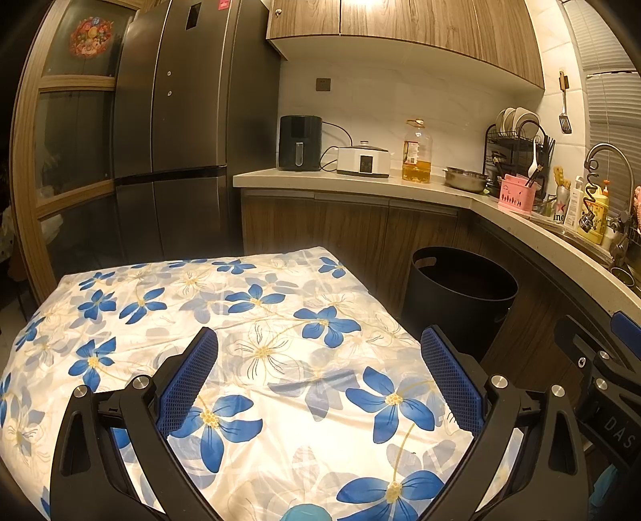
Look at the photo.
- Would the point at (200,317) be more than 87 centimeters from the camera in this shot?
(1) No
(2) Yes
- (1)
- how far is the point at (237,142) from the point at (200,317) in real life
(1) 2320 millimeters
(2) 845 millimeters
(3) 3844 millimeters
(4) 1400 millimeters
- (2)
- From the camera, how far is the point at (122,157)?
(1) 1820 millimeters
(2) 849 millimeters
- (2)
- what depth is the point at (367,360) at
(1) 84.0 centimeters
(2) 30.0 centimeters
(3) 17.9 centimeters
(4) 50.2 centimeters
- (2)
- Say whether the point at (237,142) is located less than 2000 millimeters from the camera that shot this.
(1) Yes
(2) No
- (1)
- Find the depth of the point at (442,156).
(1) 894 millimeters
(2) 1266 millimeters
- (2)
